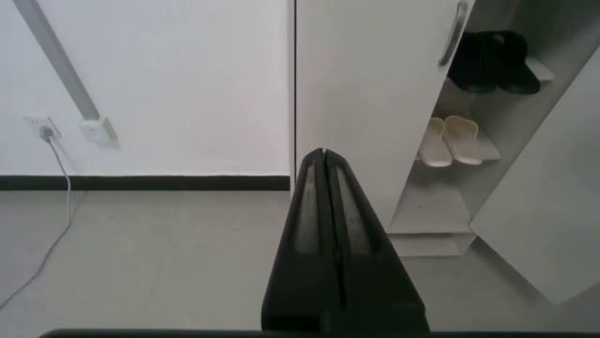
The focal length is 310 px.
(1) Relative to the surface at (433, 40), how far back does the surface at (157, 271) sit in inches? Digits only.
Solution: 16.9
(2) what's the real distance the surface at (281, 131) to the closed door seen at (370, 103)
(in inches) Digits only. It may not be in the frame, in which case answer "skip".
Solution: 16.0
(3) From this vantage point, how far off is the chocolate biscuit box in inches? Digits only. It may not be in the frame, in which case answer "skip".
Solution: skip
